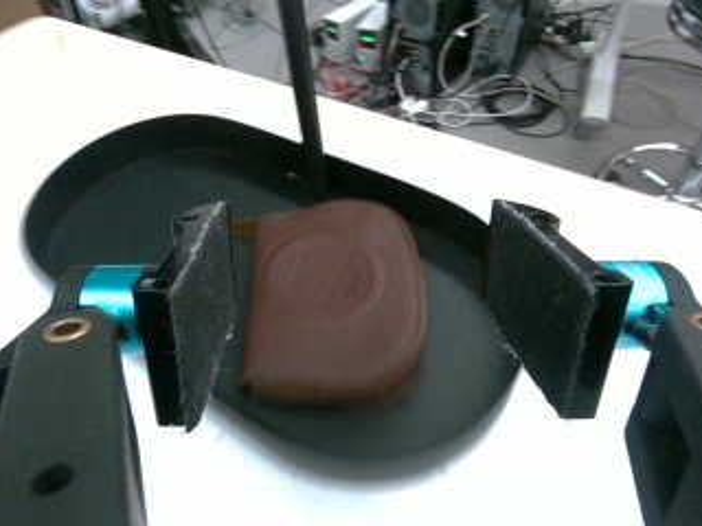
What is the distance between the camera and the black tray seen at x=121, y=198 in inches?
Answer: 12.2 in
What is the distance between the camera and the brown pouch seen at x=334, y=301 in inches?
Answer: 8.4 in
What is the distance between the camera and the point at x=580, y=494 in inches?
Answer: 7.4 in
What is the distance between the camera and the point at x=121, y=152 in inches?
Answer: 12.6 in
